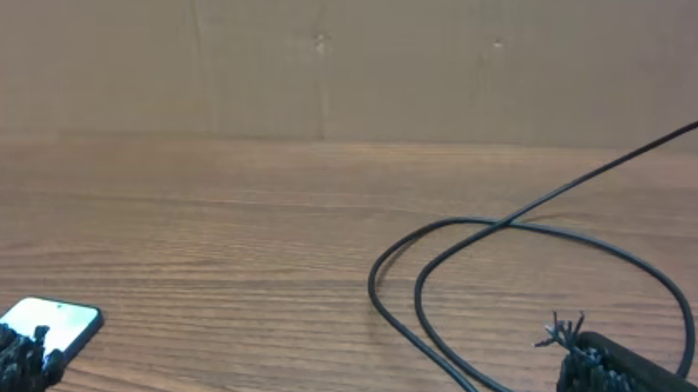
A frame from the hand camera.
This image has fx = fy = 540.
Find: distance between gripper tips and the phone seen at (74, 319). (Unit: meters) Round it. -> 0.33
